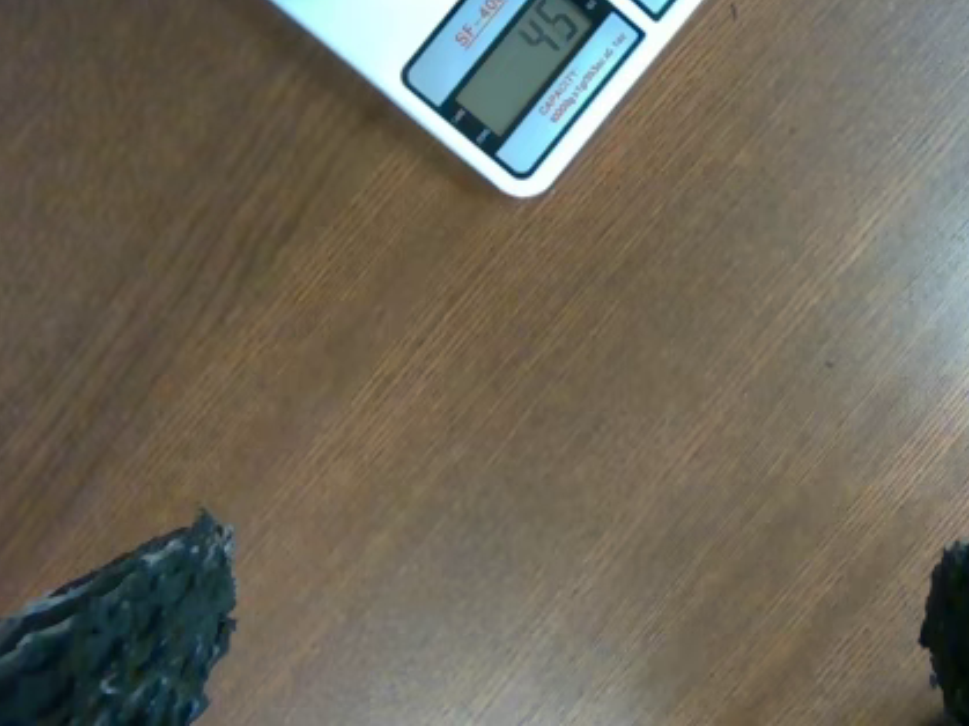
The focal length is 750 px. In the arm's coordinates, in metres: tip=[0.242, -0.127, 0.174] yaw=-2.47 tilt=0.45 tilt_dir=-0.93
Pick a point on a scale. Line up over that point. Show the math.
Scale: pixel (503, 1)
Spot straight below the gripper: (582, 398)
Gap right in the image ≈ -0.029 m
Gap up in the image ≈ 0.138 m
Image right, in the arm's axes = (cos(yaw), sin(yaw)) = (cos(-2.47), sin(-2.47)) = (-0.783, -0.622)
Image up, in the arm's axes = (-sin(yaw), cos(yaw)) = (0.622, -0.783)
Move = gap right · image right + gap up · image up = -0.029 · (-0.783, -0.622) + 0.138 · (0.622, -0.783) = (0.109, -0.090) m
New position = tip + move = (0.242, -0.127) + (0.109, -0.090) = (0.351, -0.217) m
Distance to move = √(0.109² + (-0.090)²) = 0.141 m
Already lined up (within 0.02 m)? 0.141 ≥ 0.02, so no
